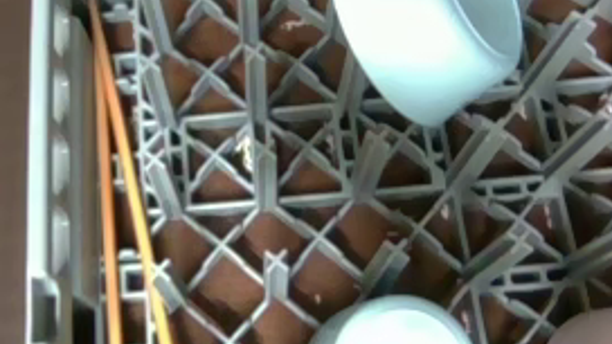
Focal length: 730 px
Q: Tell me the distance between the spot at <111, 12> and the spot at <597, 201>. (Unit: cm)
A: roughly 30.3cm
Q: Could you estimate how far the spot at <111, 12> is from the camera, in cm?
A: roughly 45.5cm
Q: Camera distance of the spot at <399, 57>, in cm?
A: roughly 35.8cm
